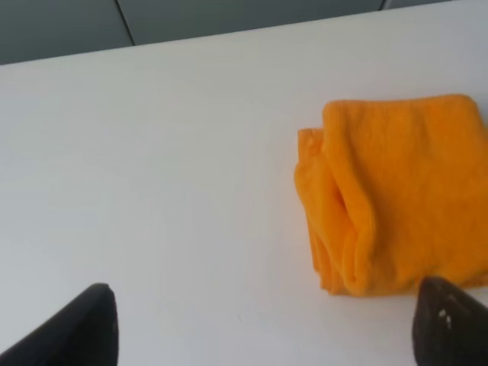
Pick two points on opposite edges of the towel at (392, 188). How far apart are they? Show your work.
Actual size ≈ 17.3 cm
Edge pixels: (388, 101), (398, 293)
Size in the image = √((398 − 388)² + (293 − 101)²) = 192 px
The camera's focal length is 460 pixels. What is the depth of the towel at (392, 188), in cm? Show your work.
Distance from the camera = focal length × actual size / size in the image = 460 × 17.3 / 192 = 41.4 cm
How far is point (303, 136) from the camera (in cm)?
45.5
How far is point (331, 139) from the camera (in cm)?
41.2
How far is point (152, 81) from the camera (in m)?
0.495
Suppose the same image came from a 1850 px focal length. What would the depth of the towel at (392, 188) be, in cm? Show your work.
Distance from the camera = focal length × actual size / size in the image = 1850 × 17.3 / 192 = 166.7 cm
